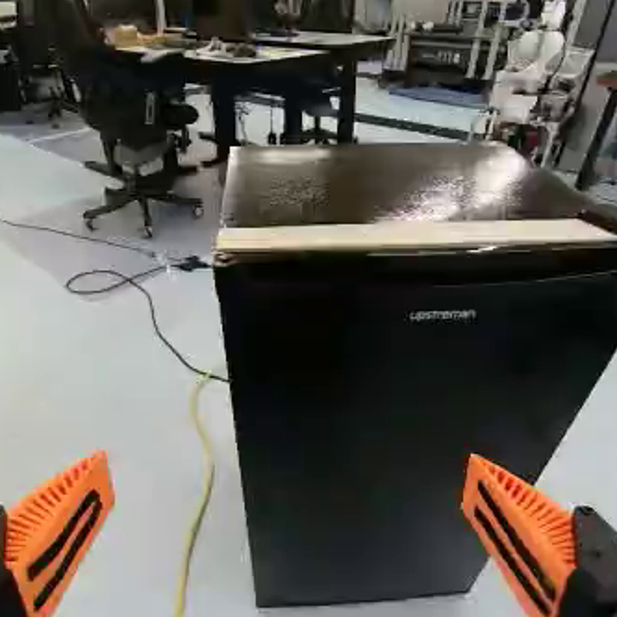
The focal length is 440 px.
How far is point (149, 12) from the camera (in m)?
2.302
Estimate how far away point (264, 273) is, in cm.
43.5
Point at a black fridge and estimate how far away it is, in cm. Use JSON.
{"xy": [428, 299], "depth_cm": 45.2}
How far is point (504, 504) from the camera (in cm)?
14.7
